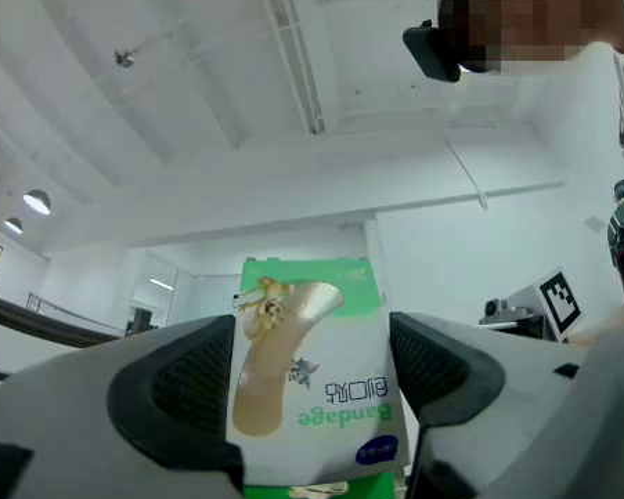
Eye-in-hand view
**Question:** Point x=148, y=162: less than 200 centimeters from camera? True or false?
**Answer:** False

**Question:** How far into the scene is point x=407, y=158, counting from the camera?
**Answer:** ~228.8 centimeters

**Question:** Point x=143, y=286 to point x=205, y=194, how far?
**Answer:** ~292.5 centimeters

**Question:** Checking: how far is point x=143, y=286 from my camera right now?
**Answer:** ~387.8 centimeters

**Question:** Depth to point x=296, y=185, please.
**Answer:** ~244.8 centimeters

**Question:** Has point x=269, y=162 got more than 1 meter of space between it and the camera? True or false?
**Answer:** True

